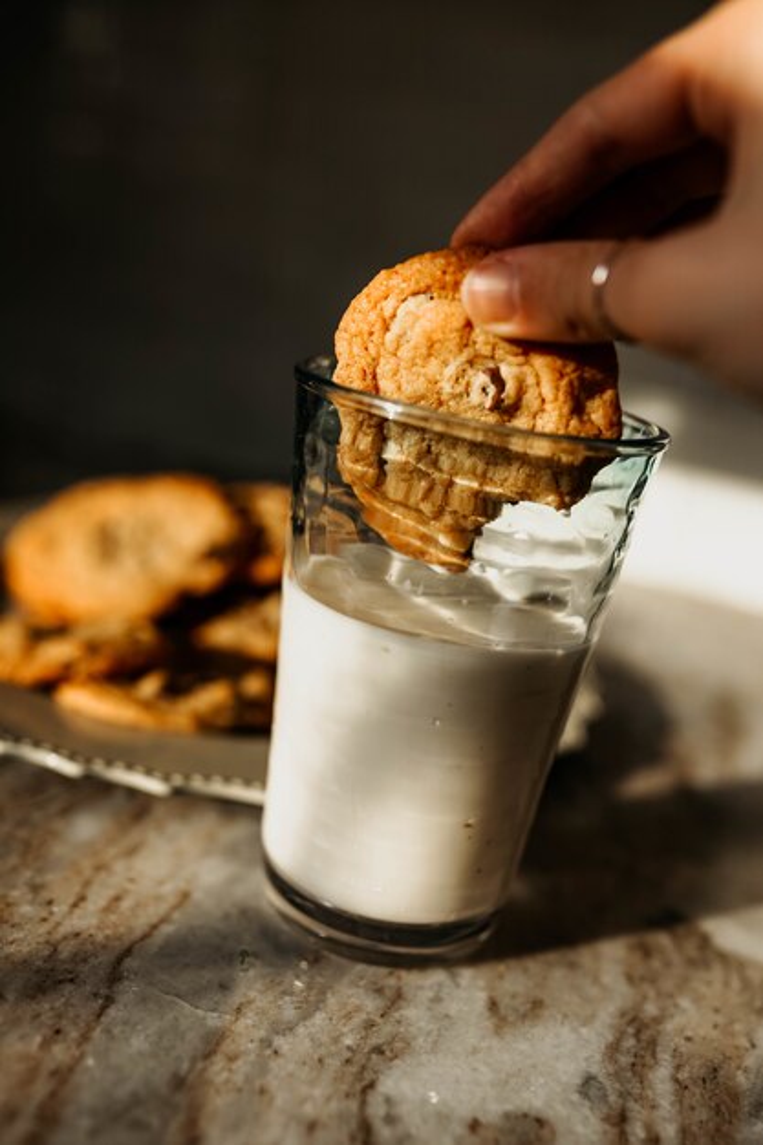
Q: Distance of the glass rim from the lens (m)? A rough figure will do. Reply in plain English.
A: The range from the camera to the glass rim is 0.35 m.
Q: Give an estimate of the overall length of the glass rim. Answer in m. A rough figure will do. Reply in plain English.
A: The maximum extent of the glass rim is roughly 0.08 m.
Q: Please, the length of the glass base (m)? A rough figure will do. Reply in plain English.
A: Judging from the image, the glass base is about 0.05 m long.
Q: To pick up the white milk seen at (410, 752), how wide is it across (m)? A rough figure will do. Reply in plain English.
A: The width of the white milk seen at (410, 752) is 0.06 m.
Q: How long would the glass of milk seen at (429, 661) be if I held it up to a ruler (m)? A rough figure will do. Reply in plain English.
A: Measured along its longest side, the glass of milk seen at (429, 661) is about 0.13 m.
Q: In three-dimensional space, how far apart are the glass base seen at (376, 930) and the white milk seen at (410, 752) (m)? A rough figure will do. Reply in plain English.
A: Measured in 3D, the distance from the glass base seen at (376, 930) to the white milk seen at (410, 752) is 0.05 m.
